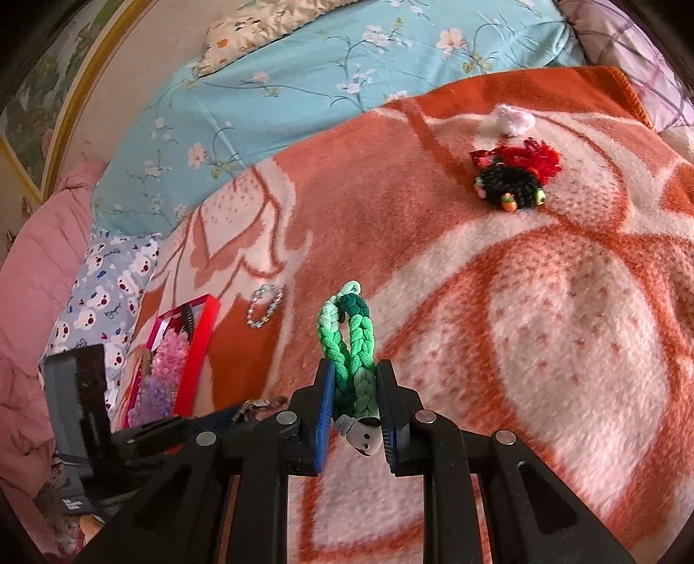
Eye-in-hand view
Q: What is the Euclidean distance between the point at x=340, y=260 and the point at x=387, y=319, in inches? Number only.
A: 4.4
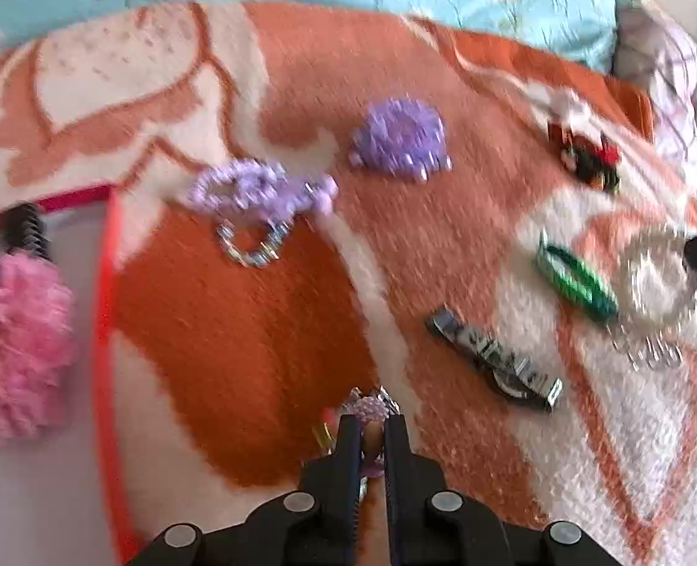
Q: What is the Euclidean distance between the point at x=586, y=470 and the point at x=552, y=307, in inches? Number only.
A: 4.4
